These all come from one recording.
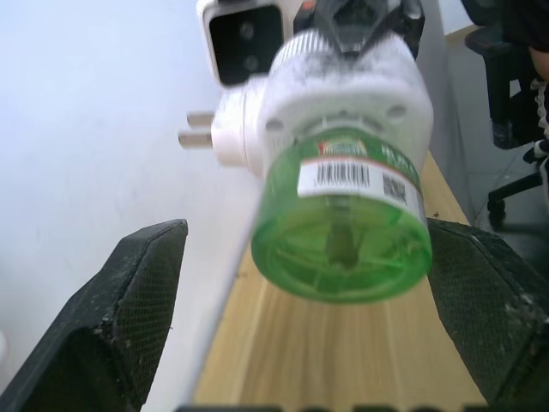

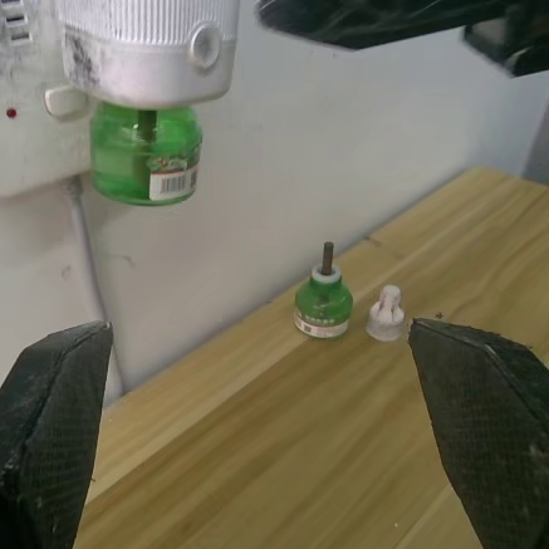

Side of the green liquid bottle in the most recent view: left.
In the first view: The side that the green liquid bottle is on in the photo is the right.
